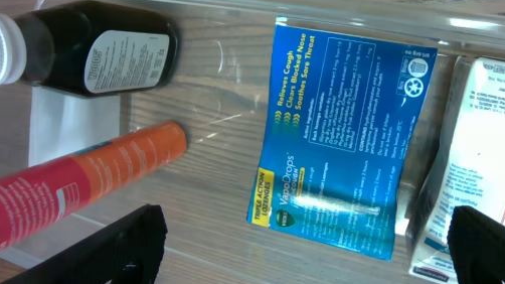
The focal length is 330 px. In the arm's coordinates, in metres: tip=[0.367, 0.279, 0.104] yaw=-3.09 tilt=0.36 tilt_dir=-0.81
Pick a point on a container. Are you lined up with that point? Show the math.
Container: pixel (222, 252)
Spot straight below the gripper: (336, 151)
Gap right in the image ≈ -0.089 m
Gap up in the image ≈ -0.096 m
Image right, in the arm's axes = (cos(yaw), sin(yaw)) = (cos(-3.09), sin(-3.09)) = (-0.999, -0.052)
Image up, in the arm's axes = (-sin(yaw), cos(yaw)) = (0.052, -0.999)
Move = gap right × image right + gap up × image up = -0.089 × (-0.999, -0.052) + (-0.096) × (0.052, -0.999) = (0.084, 0.101) m
Target = tip + move = (0.367, 0.279) + (0.084, 0.101) = (0.451, 0.380) m
Distance to move = √(0.084² + 0.101²) = 0.131 m
Lined up (within 0.02 m)? 0.131 ≥ 0.02, so no
